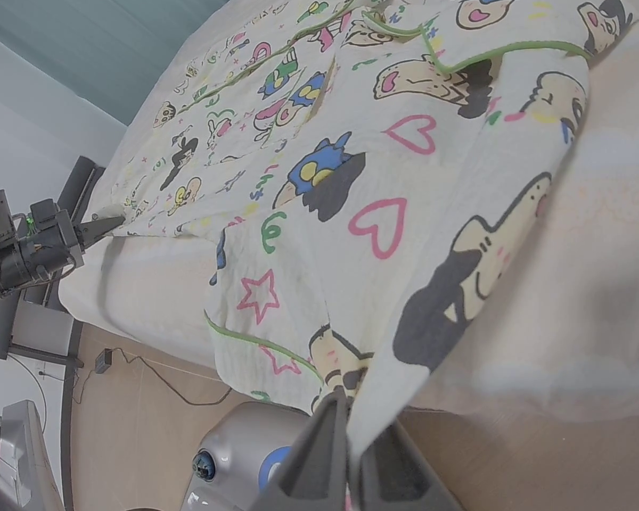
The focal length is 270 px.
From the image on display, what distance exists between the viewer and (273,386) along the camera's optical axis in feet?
0.431

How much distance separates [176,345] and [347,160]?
0.205m

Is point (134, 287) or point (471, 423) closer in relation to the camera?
point (134, 287)

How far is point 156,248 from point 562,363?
0.968ft

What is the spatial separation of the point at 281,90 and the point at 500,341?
0.232 metres

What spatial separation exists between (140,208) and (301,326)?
1.035ft

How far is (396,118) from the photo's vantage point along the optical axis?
10.6 centimetres

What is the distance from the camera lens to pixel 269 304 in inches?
5.10

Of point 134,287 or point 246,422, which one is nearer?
point 134,287

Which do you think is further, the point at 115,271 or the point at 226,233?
the point at 115,271

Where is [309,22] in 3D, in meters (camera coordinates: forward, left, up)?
(0.227, 0.015, 0.236)

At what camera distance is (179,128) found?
332 millimetres

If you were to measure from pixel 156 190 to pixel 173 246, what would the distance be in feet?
0.427

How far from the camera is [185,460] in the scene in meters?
0.718

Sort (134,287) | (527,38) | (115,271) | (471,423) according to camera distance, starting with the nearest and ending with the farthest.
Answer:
(527,38), (134,287), (115,271), (471,423)

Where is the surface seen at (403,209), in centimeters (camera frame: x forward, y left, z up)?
(9.6, -3.0, 1.7)

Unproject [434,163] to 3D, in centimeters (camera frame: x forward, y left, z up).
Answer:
(9.5, -4.3, 3.5)

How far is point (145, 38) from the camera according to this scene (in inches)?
52.92

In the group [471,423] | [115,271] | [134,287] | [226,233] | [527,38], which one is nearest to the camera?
[527,38]

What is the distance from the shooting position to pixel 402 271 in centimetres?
9.1

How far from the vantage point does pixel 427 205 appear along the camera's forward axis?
0.303 feet

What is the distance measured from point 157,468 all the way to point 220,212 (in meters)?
1.144

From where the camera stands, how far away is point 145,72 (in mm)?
1596
